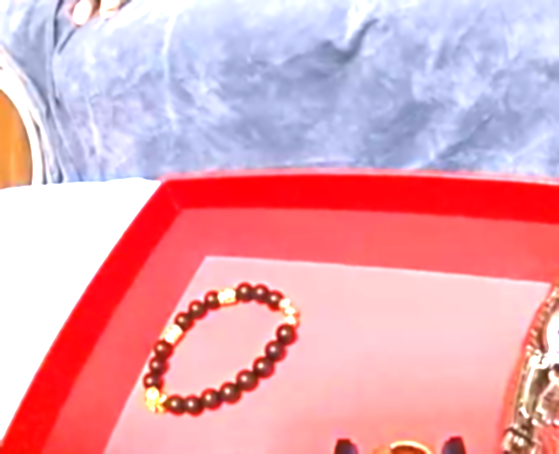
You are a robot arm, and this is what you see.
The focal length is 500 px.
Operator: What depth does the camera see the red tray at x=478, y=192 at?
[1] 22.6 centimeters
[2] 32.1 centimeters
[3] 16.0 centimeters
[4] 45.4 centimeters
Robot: 3
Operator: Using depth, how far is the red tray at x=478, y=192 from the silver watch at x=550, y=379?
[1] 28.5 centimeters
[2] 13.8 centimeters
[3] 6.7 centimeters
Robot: 3
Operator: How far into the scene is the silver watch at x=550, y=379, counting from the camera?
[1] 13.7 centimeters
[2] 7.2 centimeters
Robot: 1
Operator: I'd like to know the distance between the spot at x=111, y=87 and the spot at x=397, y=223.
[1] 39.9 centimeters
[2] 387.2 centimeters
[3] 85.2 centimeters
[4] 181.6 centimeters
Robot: 3
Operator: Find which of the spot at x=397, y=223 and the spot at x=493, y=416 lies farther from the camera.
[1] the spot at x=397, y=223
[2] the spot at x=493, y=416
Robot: 1
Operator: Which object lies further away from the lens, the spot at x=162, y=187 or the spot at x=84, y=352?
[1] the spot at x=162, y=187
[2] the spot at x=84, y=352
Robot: 1
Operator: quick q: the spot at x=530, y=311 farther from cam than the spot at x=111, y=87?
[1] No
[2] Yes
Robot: 1
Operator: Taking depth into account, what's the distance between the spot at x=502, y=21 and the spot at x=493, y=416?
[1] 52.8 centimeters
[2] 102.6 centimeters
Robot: 1
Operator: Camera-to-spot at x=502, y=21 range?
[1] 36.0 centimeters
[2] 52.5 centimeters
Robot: 2
